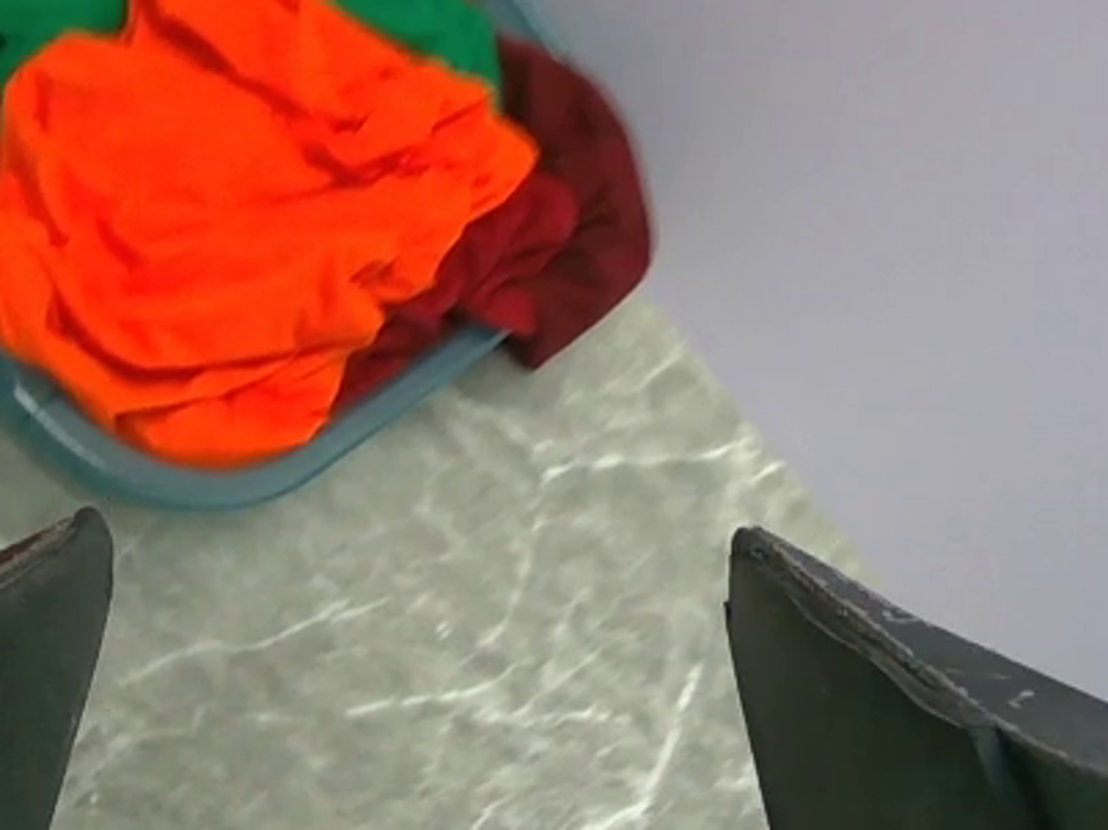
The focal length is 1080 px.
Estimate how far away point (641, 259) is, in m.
0.55
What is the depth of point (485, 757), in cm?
51.2
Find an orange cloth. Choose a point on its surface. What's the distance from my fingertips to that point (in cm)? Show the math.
Where the fingertips would meet: pixel (415, 547), depth ≈ 14.9 cm
Orange cloth: pixel (196, 212), depth ≈ 41.1 cm
Ahead = object depth - fingertip depth = 41.1 - 14.9 = 26.2 cm
Right of the fingertips ≈ -9.4 cm
Down from the fingertips ≈ -9.7 cm
Total distance = sqrt(ahead^2 + right^2 + down^2) = sqrt(26.2^2 + (-9.4)^2 + (-9.7)^2) = 29.5 cm
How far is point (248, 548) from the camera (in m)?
0.48
